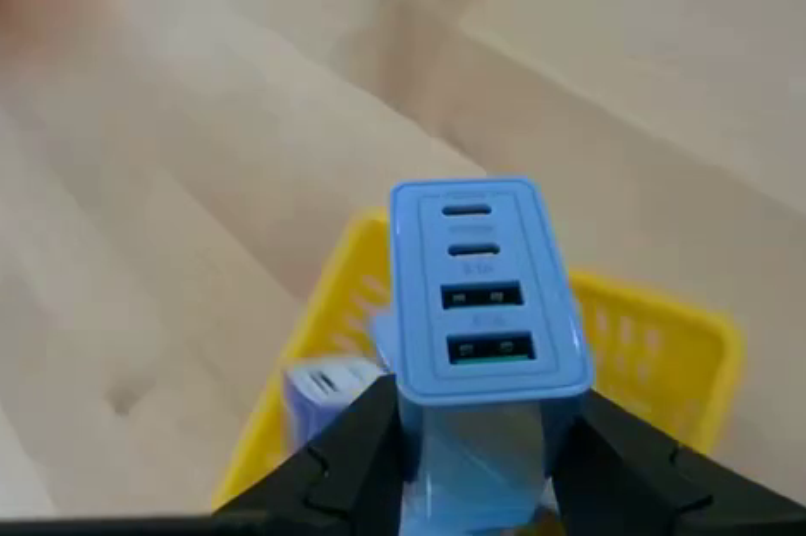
Prompt: Against the yellow tray @ (665,346), is the blue charger block @ (494,370) nearer to or farther from the camera? Reply closer or farther.
Response: Closer

Prompt: If the robot picked up the yellow tray @ (665,346), would it need to carry it left or right to reach the blue charger block @ (494,370)?
Response: Left

Prompt: Would the gripper, opening to 1 centimetre, be too small for the blue charger block @ (494,370)?
Response: Yes

